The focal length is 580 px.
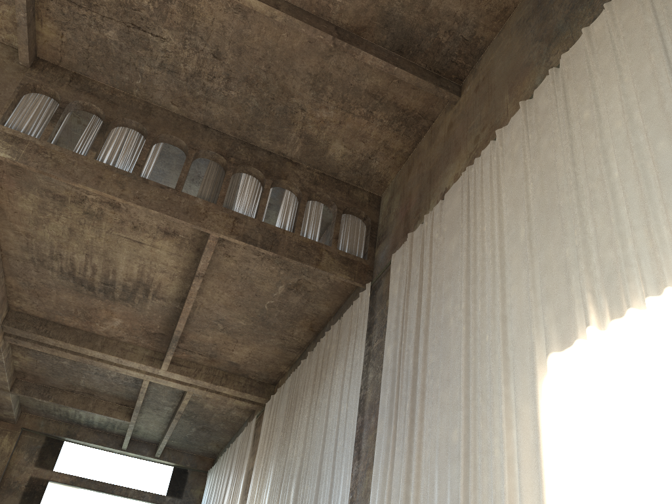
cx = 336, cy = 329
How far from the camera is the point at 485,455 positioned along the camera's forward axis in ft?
21.4

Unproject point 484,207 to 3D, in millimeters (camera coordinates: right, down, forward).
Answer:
(2181, -1804, 8461)

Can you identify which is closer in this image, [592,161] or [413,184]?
[592,161]

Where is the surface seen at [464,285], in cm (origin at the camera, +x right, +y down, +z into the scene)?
(182, -63, 816)

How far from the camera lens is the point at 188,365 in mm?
18014

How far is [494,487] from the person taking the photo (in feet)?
20.2

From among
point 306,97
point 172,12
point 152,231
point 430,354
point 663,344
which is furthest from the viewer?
point 152,231

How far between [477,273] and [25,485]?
72.3 feet

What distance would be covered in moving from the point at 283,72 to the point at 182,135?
8.68 ft

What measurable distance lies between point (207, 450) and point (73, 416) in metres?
5.66

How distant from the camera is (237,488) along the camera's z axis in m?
18.6

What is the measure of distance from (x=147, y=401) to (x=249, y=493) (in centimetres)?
665

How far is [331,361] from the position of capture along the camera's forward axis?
1320cm

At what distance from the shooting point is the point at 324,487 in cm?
1111

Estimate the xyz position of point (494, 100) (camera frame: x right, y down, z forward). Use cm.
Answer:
(265, -383, 964)

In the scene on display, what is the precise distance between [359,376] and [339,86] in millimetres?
5865

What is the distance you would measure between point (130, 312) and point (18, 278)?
2.92 metres

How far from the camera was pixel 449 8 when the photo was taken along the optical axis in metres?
10.1

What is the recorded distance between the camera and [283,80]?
11711mm

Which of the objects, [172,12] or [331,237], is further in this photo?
[331,237]

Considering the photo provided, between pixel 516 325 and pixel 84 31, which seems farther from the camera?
pixel 84 31

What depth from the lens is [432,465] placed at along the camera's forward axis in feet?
24.7

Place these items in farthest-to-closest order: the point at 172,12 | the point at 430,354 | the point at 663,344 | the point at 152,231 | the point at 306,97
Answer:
the point at 152,231
the point at 306,97
the point at 172,12
the point at 430,354
the point at 663,344
